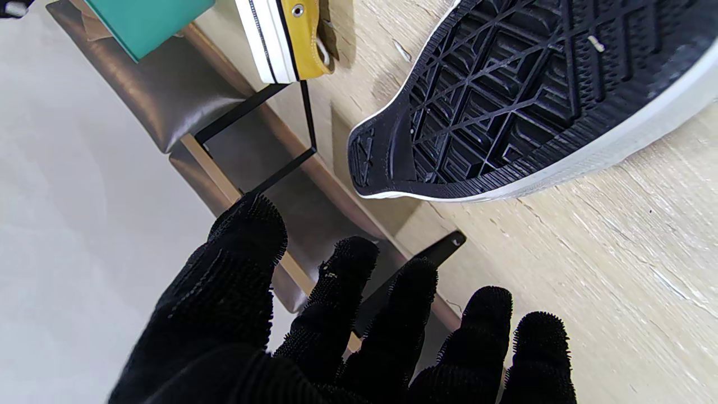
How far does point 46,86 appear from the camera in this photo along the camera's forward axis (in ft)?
1.678

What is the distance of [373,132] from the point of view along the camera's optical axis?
8.33 inches

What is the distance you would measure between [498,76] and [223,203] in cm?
50.9

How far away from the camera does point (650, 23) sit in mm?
72

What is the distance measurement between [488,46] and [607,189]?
10.7cm

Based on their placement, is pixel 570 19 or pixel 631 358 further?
pixel 631 358

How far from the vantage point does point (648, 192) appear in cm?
14.3

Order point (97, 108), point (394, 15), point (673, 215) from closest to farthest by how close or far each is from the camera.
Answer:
point (673, 215), point (394, 15), point (97, 108)

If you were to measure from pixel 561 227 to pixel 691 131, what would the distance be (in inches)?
3.71

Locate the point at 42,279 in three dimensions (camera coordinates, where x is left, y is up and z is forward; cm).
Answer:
(47.2, -9.9, 46.2)

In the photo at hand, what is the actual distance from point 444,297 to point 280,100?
0.425 metres

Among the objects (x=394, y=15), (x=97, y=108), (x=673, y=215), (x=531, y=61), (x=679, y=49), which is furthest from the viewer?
(x=97, y=108)

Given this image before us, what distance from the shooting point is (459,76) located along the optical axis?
0.402ft

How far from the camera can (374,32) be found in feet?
0.732

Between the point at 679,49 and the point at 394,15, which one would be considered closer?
the point at 679,49

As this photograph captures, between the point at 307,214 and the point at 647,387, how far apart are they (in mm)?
470

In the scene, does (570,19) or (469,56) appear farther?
(469,56)

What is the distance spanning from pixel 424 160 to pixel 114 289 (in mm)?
545

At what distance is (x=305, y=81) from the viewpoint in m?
0.391

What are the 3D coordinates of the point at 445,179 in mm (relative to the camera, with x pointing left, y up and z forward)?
(-43, 16, 139)

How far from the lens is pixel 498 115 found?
108 mm

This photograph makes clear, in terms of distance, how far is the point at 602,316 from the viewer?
224mm

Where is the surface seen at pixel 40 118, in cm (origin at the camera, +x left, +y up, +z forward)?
(51.6, 15.9, 50.1)
